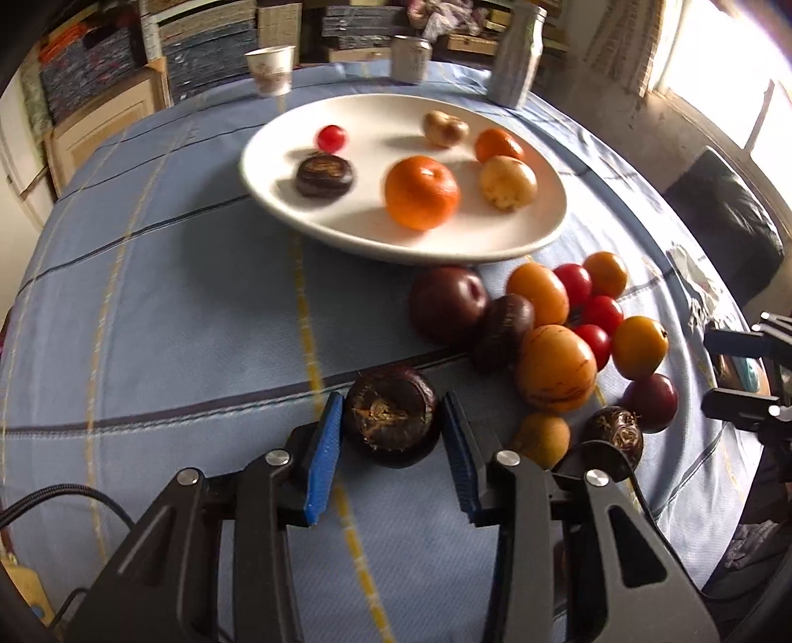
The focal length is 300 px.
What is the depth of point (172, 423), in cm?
12.4
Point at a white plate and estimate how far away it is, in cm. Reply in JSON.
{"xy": [380, 123], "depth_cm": 26.8}
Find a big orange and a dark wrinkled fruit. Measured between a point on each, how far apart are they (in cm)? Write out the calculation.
Big orange: at (421, 190), depth ≈ 15.7 cm
Dark wrinkled fruit: at (389, 405), depth ≈ 11.3 cm
Offset in the image plane ≈ 10.7 cm
Depth offset = 15.7 − 11.3 = 4.4 cm
Straight-line distance = √(offset in the image plane² + depth offset²) = √(10.7² + 4.4²) = 11.6 cm
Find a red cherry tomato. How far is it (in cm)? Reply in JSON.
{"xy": [573, 275], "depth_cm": 16.3}
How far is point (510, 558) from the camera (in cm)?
4.5
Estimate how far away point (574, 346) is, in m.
0.119
